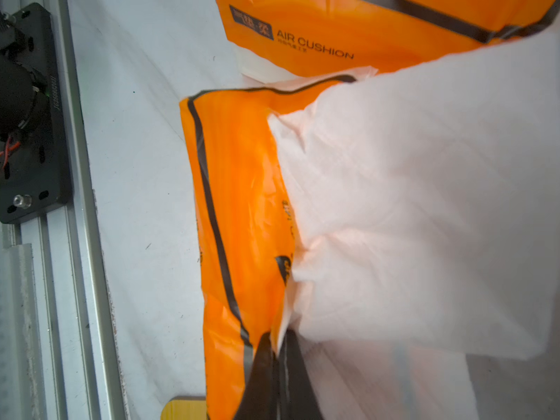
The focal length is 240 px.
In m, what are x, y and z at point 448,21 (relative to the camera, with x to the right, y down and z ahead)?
(0.063, -0.066, 0.089)

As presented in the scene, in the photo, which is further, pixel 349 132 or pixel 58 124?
pixel 58 124

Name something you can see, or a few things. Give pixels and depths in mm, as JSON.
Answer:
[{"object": "orange tissue pack", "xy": [369, 33], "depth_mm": 103}]

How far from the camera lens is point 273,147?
0.286 feet

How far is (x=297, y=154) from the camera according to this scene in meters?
0.086

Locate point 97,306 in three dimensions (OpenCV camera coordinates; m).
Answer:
(-0.146, 0.072, 0.186)

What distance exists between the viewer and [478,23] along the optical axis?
86 millimetres

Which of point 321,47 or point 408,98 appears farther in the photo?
point 321,47

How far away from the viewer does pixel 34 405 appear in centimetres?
18.3

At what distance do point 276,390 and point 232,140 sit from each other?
8.0 centimetres

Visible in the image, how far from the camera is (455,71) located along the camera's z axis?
80 mm

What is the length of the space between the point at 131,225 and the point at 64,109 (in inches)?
5.21

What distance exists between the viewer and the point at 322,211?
0.282ft

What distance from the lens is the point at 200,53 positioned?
19.8cm

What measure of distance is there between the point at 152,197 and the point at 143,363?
0.380ft

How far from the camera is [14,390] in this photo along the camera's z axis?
188 mm

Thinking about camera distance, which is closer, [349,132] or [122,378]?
[349,132]

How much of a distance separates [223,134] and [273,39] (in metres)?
0.074
